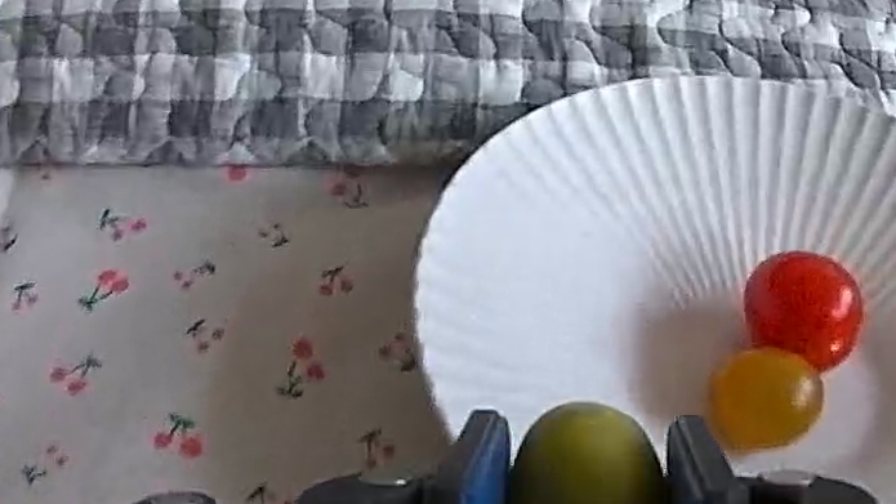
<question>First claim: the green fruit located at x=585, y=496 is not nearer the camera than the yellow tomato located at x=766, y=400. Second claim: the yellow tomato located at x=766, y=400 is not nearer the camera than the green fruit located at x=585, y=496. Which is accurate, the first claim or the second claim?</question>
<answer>the second claim</answer>
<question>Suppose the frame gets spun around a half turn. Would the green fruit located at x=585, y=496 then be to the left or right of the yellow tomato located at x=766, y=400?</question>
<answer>right</answer>
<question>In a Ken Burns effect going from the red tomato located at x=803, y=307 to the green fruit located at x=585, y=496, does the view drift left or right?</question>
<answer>left</answer>
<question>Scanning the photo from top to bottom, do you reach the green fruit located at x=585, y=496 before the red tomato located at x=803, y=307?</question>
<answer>no</answer>
